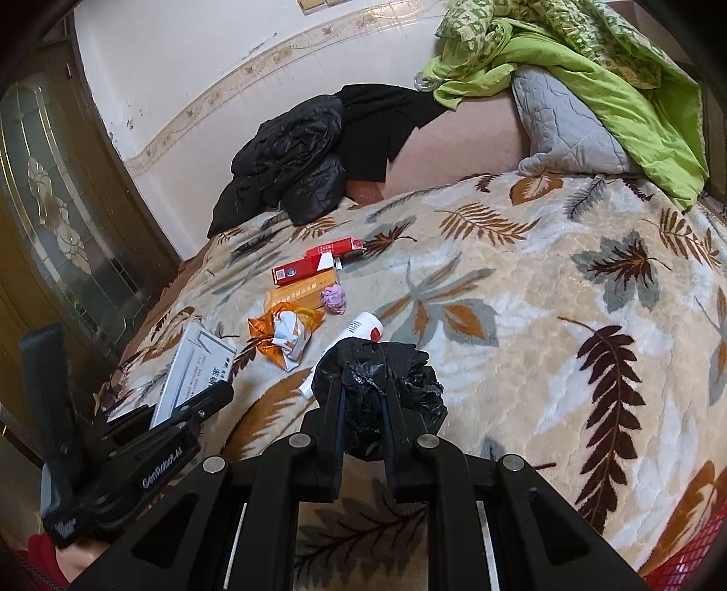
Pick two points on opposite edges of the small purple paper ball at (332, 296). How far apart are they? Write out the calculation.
True span ~ 3.6 cm
Opposite edges: (329, 286), (338, 314)
Span in the image = sqrt((338 - 329)**2 + (314 - 286)**2) = 29 px
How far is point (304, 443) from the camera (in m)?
0.072
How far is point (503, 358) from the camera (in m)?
0.201
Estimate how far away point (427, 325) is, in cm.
26.1
